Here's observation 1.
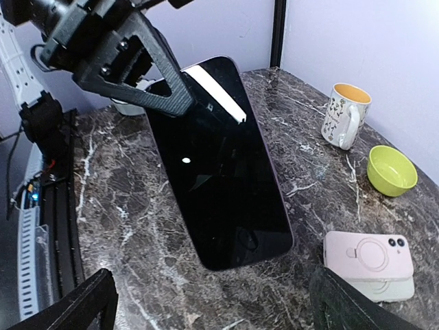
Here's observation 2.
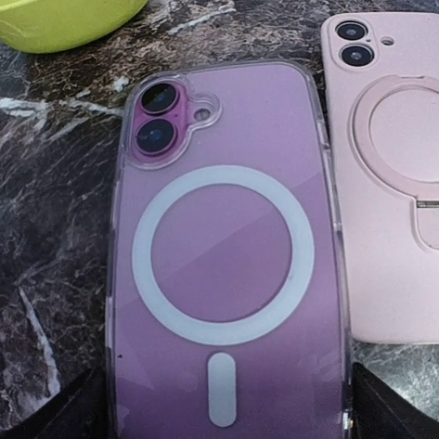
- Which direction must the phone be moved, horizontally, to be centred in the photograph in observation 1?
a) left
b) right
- a)
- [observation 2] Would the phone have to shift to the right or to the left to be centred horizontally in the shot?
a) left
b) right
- a)
